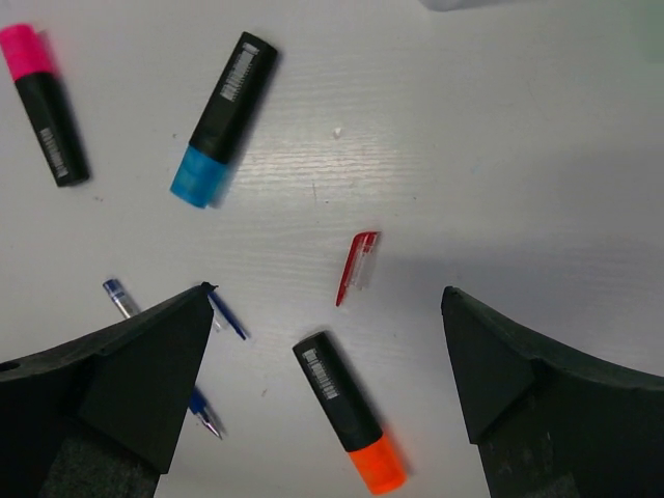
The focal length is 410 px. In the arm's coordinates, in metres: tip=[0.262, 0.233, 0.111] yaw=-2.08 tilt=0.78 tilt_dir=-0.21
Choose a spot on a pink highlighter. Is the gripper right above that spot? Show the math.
Pink highlighter: at (31, 66)
Going straight down, the gripper lands at: (378, 258)
Error right in the image ≈ -0.226 m
Error up in the image ≈ 0.119 m
Image right, in the arm's axes = (cos(yaw), sin(yaw)) = (cos(-2.08), sin(-2.08)) = (-0.487, -0.873)
Image up, in the arm's axes = (-sin(yaw), cos(yaw)) = (0.873, -0.487)
Move = error right * image right + error up * image up = -0.226 * (-0.487, -0.873) + 0.119 * (0.873, -0.487) = (0.214, 0.139) m
Goal = tip + move = (0.262, 0.233) + (0.214, 0.139) = (0.476, 0.372) m
Distance to move = sqrt(0.214^2 + 0.139^2) = 0.255 m
Lined up (within 0.02 m)? 0.255 >= 0.02, so no
